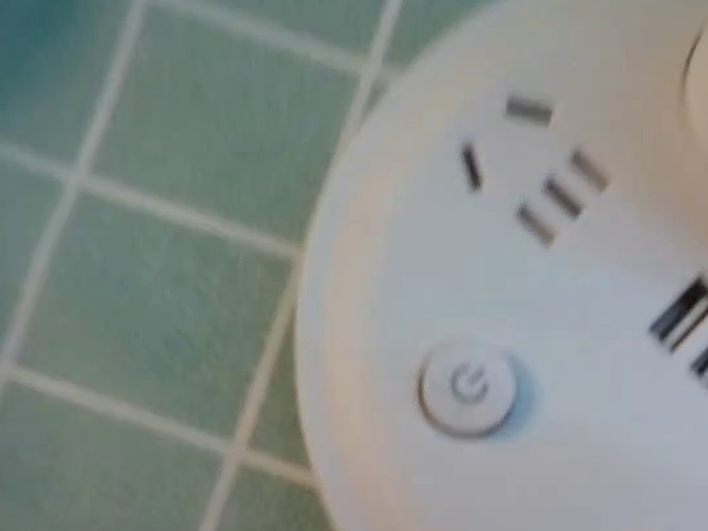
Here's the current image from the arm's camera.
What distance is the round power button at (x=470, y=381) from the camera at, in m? 0.187 m
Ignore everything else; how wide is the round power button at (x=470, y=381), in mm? 15 mm
